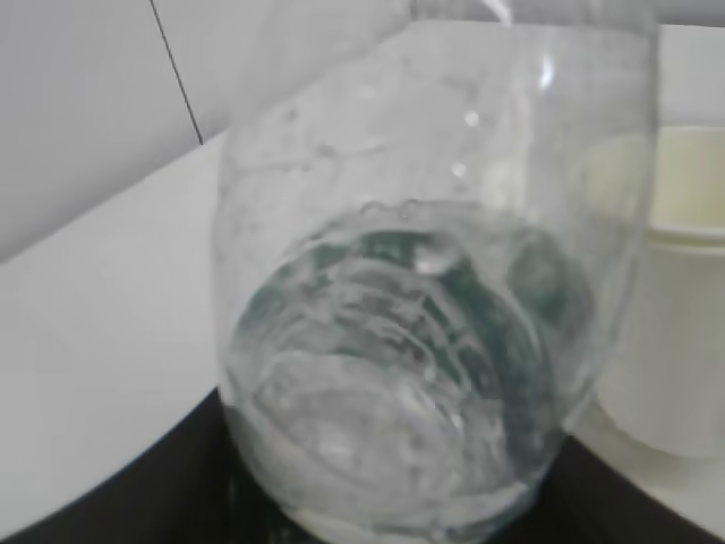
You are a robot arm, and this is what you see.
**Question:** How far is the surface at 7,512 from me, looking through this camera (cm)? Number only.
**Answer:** 17.4

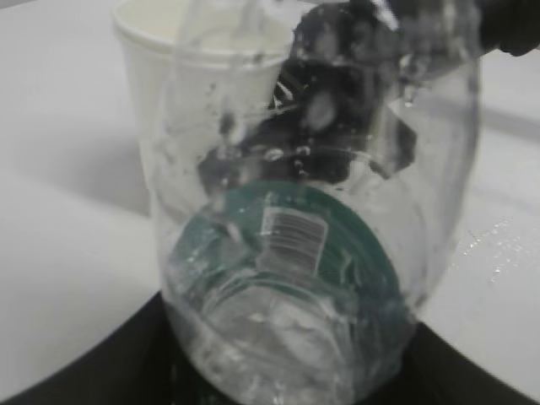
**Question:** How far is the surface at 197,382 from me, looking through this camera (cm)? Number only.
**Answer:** 7.0

